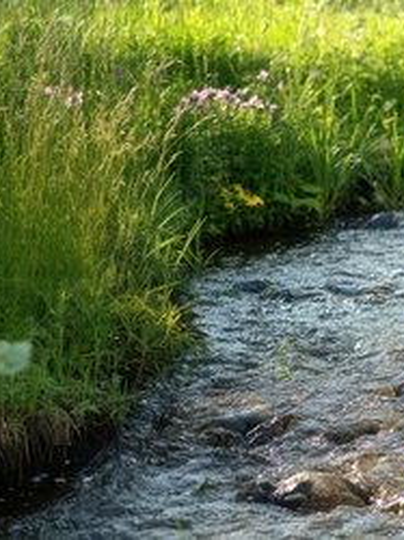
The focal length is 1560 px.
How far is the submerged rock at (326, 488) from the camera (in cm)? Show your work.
Endpoints: (269, 494), (369, 494)
True size ≈ 32.5 cm
Size in the image = 369 - 269 = 100 px
Distance from the camera = focal length * true size / size in the image = 1560 * 32.5 / 100 = 507.0 cm
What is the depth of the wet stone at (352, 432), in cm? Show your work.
Endpoints: (323, 436), (382, 423)
True size ≈ 22.2 cm
Size in the image = sqrt((382 - 323)^2 + (436 - 423)^2) = 60 px
Distance from the camera = focal length * true size / size in the image = 1560 * 22.2 / 60 = 577.2 cm
